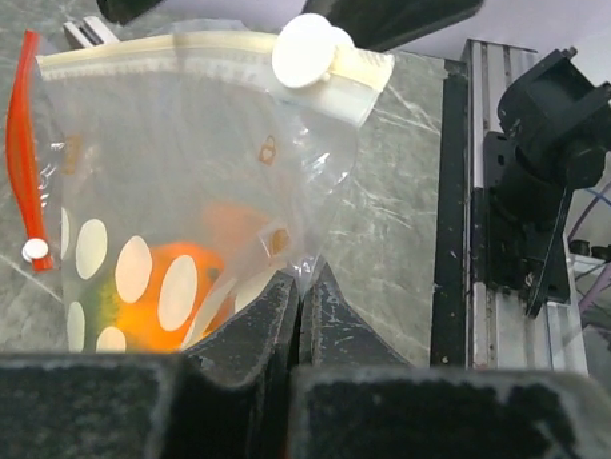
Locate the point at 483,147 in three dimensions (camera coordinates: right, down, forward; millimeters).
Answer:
(187, -86, 537)

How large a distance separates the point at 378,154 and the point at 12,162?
326 millimetres

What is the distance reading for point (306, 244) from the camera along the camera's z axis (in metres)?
0.124

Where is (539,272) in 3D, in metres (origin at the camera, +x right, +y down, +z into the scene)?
(0.197, 0.036, 0.431)

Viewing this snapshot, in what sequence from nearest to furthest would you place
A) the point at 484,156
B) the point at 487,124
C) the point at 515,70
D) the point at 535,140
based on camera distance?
1. the point at 535,140
2. the point at 484,156
3. the point at 487,124
4. the point at 515,70

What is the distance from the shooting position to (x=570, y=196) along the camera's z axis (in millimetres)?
414

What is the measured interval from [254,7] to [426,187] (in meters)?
0.370

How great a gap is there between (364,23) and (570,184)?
1.065 feet

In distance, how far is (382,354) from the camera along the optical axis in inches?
3.08

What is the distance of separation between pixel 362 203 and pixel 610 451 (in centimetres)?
45.8

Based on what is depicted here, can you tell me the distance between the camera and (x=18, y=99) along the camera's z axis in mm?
431

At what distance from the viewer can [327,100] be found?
0.367 ft

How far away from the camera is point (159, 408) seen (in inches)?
1.25

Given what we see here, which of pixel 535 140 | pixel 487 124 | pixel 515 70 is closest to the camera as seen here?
pixel 535 140

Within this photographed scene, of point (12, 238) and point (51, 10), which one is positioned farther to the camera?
point (51, 10)

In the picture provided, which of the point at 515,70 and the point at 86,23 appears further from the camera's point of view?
the point at 515,70

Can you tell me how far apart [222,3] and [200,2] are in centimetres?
3.0

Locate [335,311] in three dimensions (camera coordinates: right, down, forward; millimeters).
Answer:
(6, 15, 99)

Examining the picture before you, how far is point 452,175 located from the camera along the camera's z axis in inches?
20.51

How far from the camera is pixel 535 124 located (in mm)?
382

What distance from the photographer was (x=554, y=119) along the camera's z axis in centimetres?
36.8

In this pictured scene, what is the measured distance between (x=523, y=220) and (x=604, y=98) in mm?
139

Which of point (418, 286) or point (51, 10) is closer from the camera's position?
point (418, 286)
